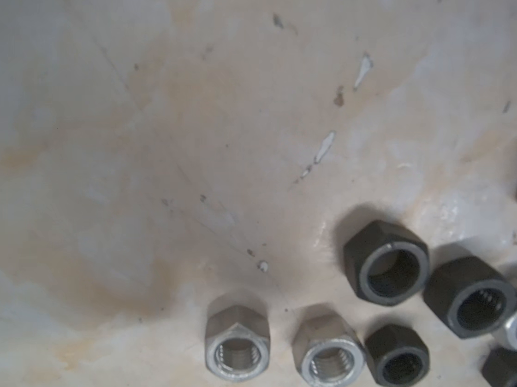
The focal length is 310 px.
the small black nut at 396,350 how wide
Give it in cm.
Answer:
2.2 cm
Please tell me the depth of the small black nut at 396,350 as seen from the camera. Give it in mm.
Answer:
114 mm
